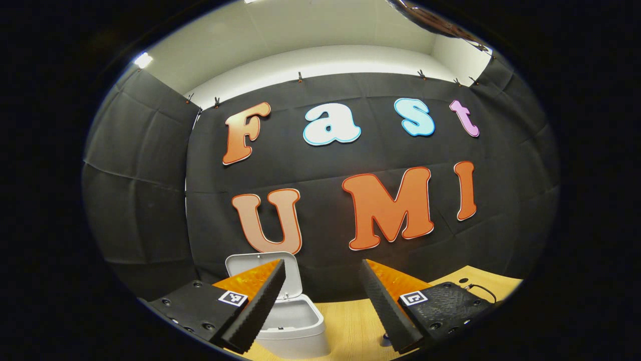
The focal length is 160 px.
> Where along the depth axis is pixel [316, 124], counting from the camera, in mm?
Approximately 704 millimetres.
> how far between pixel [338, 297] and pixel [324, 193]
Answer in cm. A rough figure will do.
57 centimetres or so.
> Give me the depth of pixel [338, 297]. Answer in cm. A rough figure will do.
57 centimetres or so.
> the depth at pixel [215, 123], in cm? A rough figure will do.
About 82 centimetres from the camera.
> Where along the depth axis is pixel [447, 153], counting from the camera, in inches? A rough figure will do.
Roughly 22 inches from the viewpoint.
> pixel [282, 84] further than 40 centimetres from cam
Yes.
